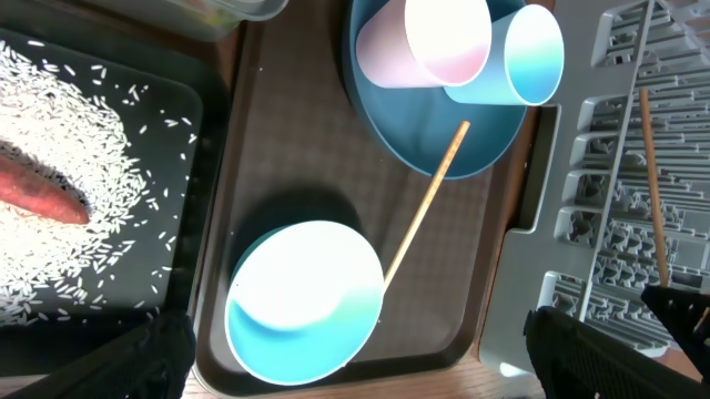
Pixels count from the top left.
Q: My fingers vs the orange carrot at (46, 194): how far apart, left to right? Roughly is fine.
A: Left 17 cm
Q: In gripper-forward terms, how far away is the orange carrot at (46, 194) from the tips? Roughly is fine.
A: Roughly 11 cm
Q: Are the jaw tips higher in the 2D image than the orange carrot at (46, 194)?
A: No
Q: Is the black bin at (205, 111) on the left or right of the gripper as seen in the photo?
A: Left
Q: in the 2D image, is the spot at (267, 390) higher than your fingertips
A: No
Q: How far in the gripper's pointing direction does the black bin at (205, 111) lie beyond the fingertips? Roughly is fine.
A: Roughly 17 cm
